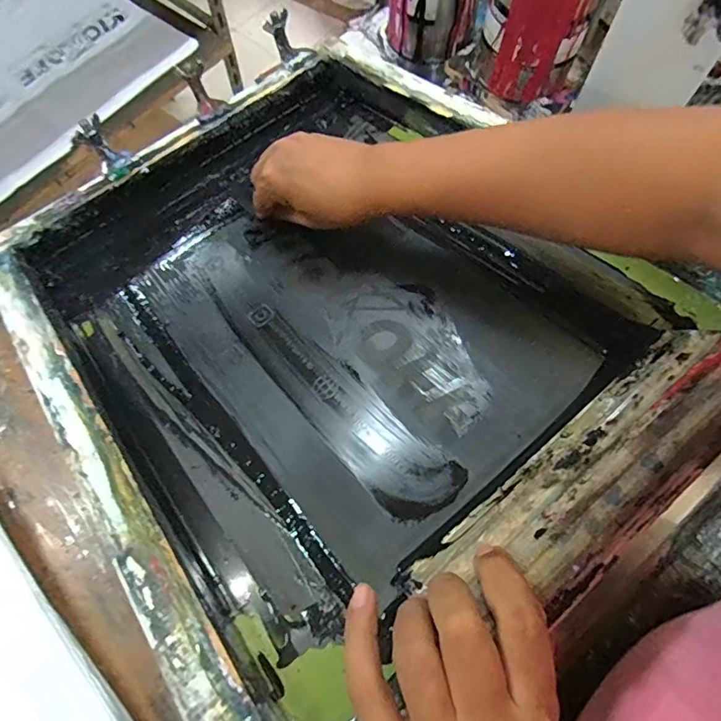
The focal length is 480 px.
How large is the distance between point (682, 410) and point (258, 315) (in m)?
0.316

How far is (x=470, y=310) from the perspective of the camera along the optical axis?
0.386 m

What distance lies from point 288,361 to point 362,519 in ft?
0.460

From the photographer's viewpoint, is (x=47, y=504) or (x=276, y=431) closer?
(x=276, y=431)

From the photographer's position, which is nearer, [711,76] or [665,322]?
[665,322]

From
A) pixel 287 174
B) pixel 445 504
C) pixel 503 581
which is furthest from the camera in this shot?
pixel 287 174

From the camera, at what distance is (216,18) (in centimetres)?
116.5

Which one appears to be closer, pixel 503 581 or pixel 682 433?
pixel 503 581

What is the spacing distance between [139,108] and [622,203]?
3.657 ft

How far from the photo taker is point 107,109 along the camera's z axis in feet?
3.430

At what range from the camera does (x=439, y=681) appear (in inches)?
7.66

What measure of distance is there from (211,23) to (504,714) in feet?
4.712

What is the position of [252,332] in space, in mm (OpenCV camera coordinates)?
(-92, -24, 414)

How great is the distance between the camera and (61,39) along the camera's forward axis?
116.1 centimetres

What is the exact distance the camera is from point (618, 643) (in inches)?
14.69

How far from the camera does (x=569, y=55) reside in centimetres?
52.3

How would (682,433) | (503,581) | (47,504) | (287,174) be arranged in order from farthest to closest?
(47,504)
(287,174)
(682,433)
(503,581)

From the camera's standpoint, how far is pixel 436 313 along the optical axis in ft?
1.287

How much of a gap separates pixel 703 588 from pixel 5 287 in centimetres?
65.1

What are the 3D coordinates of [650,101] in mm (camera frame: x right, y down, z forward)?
(277, -247, 462)

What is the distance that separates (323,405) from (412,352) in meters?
0.080

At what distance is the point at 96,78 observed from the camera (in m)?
1.103

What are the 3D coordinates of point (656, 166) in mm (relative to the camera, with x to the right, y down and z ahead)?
(159, -105, 261)
